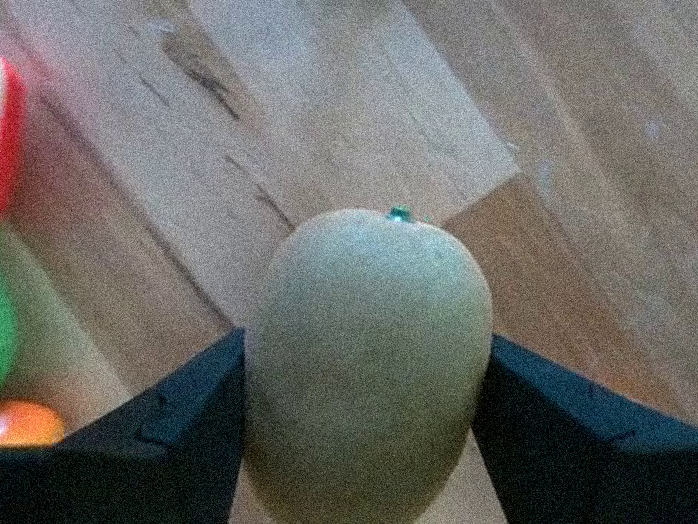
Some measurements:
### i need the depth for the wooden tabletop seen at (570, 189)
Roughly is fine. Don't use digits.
one hundred nineteen millimetres

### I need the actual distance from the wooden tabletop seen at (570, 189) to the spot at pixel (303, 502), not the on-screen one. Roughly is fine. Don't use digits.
ninety-four millimetres

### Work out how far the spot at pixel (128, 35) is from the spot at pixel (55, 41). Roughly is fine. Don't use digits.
twenty-three millimetres

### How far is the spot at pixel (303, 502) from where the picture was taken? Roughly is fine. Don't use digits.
eighty-two millimetres

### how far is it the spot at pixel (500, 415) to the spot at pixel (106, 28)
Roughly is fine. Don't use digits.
one hundred forty millimetres

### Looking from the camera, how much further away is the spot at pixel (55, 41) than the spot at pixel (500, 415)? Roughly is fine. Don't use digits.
forty-four millimetres

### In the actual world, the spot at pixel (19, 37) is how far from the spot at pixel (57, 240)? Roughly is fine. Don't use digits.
sixty-one millimetres

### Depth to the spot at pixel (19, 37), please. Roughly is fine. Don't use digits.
one hundred thirty-one millimetres

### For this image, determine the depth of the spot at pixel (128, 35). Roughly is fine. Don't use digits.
one hundred twenty-eight millimetres

